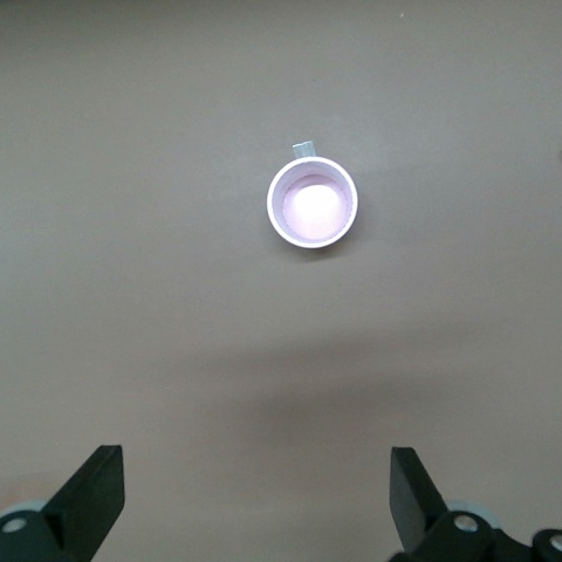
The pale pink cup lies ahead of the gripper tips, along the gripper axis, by 37.6 centimetres.
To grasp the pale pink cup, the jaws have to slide right.
